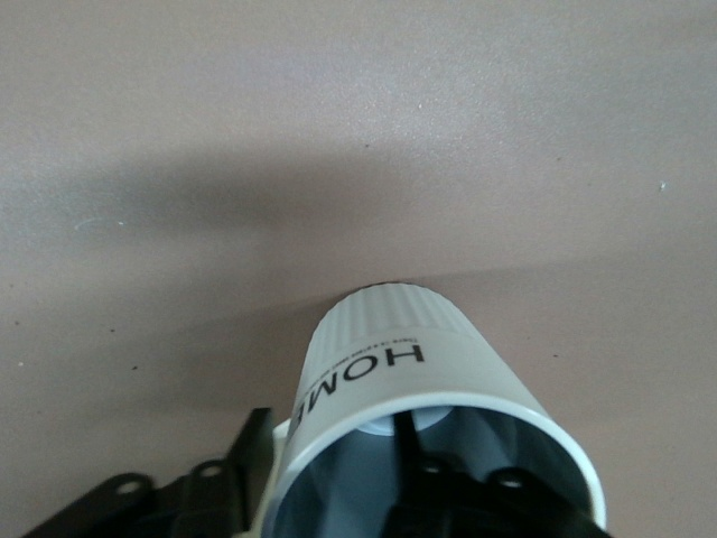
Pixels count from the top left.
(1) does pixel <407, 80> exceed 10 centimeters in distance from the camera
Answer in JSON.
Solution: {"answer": true}
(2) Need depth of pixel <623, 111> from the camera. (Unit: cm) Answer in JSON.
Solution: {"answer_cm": 17.2}
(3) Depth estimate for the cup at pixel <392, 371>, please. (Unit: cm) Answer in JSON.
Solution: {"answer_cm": 11.3}
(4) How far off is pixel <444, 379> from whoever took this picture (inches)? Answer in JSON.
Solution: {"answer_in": 4.2}
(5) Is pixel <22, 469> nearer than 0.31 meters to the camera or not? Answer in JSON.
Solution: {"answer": true}
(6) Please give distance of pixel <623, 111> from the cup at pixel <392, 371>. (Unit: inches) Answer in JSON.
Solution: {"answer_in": 5.7}
